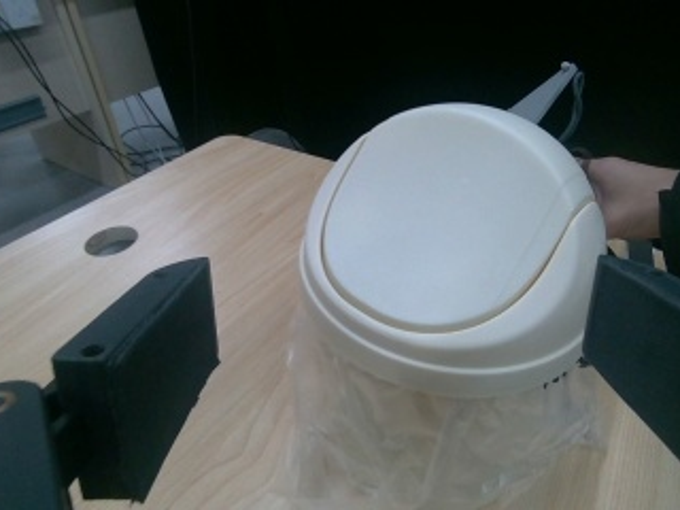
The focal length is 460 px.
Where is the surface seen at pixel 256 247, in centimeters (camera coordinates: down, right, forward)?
(-0.7, -8.0, 44.5)

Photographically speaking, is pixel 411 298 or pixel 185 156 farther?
pixel 185 156

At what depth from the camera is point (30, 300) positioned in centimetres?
39.6

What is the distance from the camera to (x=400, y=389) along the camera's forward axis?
0.180m

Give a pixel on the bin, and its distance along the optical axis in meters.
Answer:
[455, 245], 0.173 meters

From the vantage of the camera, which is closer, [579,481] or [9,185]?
[579,481]

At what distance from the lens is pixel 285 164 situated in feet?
1.891

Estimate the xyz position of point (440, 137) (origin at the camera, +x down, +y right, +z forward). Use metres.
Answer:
(-0.047, 0.040, 0.183)

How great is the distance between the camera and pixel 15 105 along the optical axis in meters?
1.314

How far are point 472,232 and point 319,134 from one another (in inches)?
46.68

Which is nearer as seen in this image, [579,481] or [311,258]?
[311,258]

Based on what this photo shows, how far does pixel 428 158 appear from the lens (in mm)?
185

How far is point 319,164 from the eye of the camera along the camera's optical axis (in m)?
0.574

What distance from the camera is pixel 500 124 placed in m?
0.174

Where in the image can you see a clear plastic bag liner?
(434, 447)

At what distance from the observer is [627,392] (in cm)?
8.2

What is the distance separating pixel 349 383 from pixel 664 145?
2.942ft

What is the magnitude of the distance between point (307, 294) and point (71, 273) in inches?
12.71

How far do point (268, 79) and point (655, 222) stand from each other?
4.221 feet
